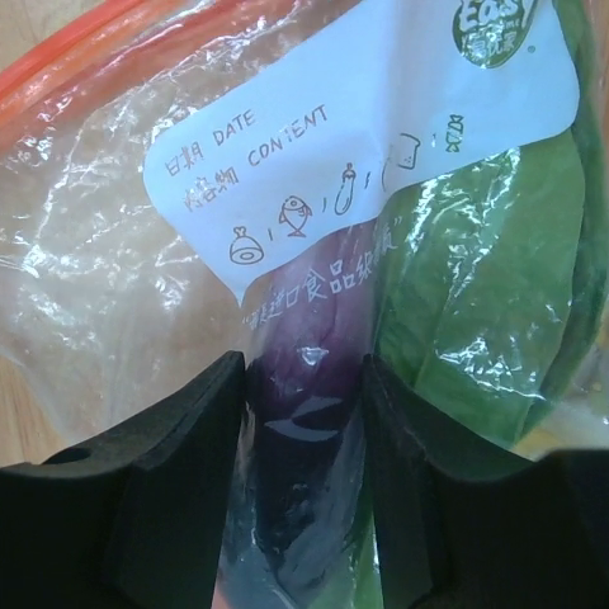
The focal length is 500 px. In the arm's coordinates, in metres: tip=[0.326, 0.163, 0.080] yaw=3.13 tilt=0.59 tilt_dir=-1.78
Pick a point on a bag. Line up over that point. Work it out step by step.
Bag: at (306, 184)
Where the gripper would land: (302, 366)
Error right in the picture ≈ 0.001 m
Error up in the picture ≈ 0.054 m
Picture right, in the arm's axes = (cos(yaw), sin(yaw)) = (cos(3.13), sin(3.13)) = (-1.000, 0.012)
Picture up, in the arm's axes = (-sin(yaw), cos(yaw)) = (-0.012, -1.000)
Move = error right × picture right + error up × picture up = 0.001 × (-1.000, 0.012) + 0.054 × (-0.012, -1.000) = (-0.002, -0.054) m
New position = tip + move = (0.326, 0.163) + (-0.002, -0.054) = (0.324, 0.109) m
Length of the move = √((-0.002)² + (-0.054)²) = 0.054 m
Lined up before moving (within 0.02 m)? 0.054 ≥ 0.02, so no
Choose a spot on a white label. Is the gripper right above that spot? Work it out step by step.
White label: at (387, 102)
Where the gripper would land: (302, 366)
Error right in the picture ≈ 0.021 m
Error up in the picture ≈ 0.073 m
Picture right, in the arm's axes = (cos(yaw), sin(yaw)) = (cos(3.13), sin(3.13)) = (-1.000, 0.012)
Picture up, in the arm's axes = (-sin(yaw), cos(yaw)) = (-0.012, -1.000)
Move = error right × picture right + error up × picture up = 0.021 × (-1.000, 0.012) + 0.073 × (-0.012, -1.000) = (-0.022, -0.073) m
New position = tip + move = (0.326, 0.163) + (-0.022, -0.073) = (0.304, 0.090) m
Length of the move = √((-0.022)² + (-0.073)²) = 0.076 m
Lined up (within 0.02 m)? 0.076 ≥ 0.02, so no
